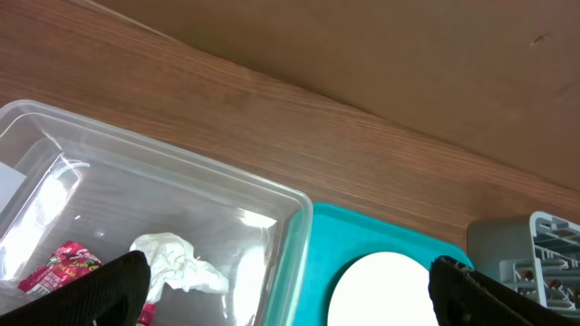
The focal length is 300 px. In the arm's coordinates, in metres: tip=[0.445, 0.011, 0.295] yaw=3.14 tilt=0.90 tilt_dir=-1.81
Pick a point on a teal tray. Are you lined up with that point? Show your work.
Teal tray: at (351, 235)
Where the gripper would land if it went straight down: (220, 283)
Gap right in the picture ≈ 0.182 m
Gap up in the picture ≈ 0.068 m
Picture right, in the arm's axes = (cos(yaw), sin(yaw)) = (cos(3.14), sin(3.14)) = (-1.000, 0.002)
Picture up, in the arm's axes = (-sin(yaw), cos(yaw)) = (-0.002, -1.000)
Move = gap right × picture right + gap up × picture up = 0.182 × (-1.000, 0.002) + 0.068 × (-0.002, -1.000) = (-0.182, -0.068) m
Goal = tip + move = (0.445, 0.011) + (-0.182, -0.068) = (0.263, -0.057) m
Length of the move = √((-0.182)² + (-0.068)²) = 0.194 m
Lined up (within 0.02 m)? 0.194 ≥ 0.02, so no
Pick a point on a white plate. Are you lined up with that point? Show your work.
White plate: at (381, 298)
Where the gripper would land if it went straight down: (220, 283)
Gap right in the picture ≈ 0.223 m
Gap up in the picture ≈ -0.016 m
Picture right, in the arm's axes = (cos(yaw), sin(yaw)) = (cos(3.14), sin(3.14)) = (-1.000, 0.002)
Picture up, in the arm's axes = (-sin(yaw), cos(yaw)) = (-0.002, -1.000)
Move = gap right × picture right + gap up × picture up = 0.223 × (-1.000, 0.002) + (-0.016) × (-0.002, -1.000) = (-0.223, 0.016) m
Goal = tip + move = (0.445, 0.011) + (-0.223, 0.016) = (0.222, 0.027) m
Length of the move = √((-0.223)² + 0.016²) = 0.224 m
Lined up (within 0.02 m)? 0.224 ≥ 0.02, so no
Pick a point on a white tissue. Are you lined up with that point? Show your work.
White tissue: at (188, 273)
Where the gripper would land if it went straight down: (220, 283)
Gap right in the picture ≈ -0.038 m
Gap up in the picture ≈ 0.010 m
Picture right, in the arm's axes = (cos(yaw), sin(yaw)) = (cos(3.14), sin(3.14)) = (-1.000, 0.002)
Picture up, in the arm's axes = (-sin(yaw), cos(yaw)) = (-0.002, -1.000)
Move = gap right × picture right + gap up × picture up = -0.038 × (-1.000, 0.002) + 0.010 × (-0.002, -1.000) = (0.038, -0.010) m
Goal = tip + move = (0.445, 0.011) + (0.038, -0.010) = (0.483, 0.001) m
Length of the move = √(0.038² + (-0.010)²) = 0.039 m
Lined up (within 0.02 m)? 0.039 ≥ 0.02, so no
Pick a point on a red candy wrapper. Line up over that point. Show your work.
Red candy wrapper: at (73, 262)
Where the gripper would land if it went straight down: (220, 283)
Gap right in the picture ≈ -0.153 m
Gap up in the picture ≈ 0.019 m
Picture right, in the arm's axes = (cos(yaw), sin(yaw)) = (cos(3.14), sin(3.14)) = (-1.000, 0.002)
Picture up, in the arm's axes = (-sin(yaw), cos(yaw)) = (-0.002, -1.000)
Move = gap right × picture right + gap up × picture up = -0.153 × (-1.000, 0.002) + 0.019 × (-0.002, -1.000) = (0.153, -0.019) m
Goal = tip + move = (0.445, 0.011) + (0.153, -0.019) = (0.598, -0.008) m
Length of the move = √(0.153² + (-0.019)²) = 0.154 m
Lined up already (within 0.02 m)? 0.154 ≥ 0.02, so no
